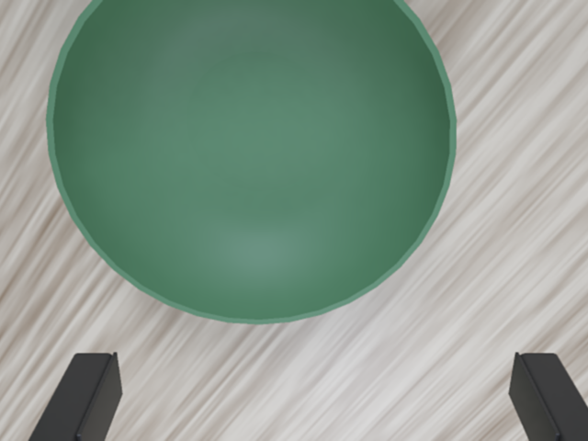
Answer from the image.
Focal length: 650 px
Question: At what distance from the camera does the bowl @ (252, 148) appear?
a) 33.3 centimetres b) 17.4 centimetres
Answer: a)

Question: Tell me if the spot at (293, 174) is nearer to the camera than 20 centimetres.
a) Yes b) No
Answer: b)

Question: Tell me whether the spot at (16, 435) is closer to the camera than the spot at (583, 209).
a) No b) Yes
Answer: a)

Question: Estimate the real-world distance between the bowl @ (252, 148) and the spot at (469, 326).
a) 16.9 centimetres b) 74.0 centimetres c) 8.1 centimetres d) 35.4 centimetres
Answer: a)

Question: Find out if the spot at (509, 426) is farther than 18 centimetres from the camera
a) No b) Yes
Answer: b)

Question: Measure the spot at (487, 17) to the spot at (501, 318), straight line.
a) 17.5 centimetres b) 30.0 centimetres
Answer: a)

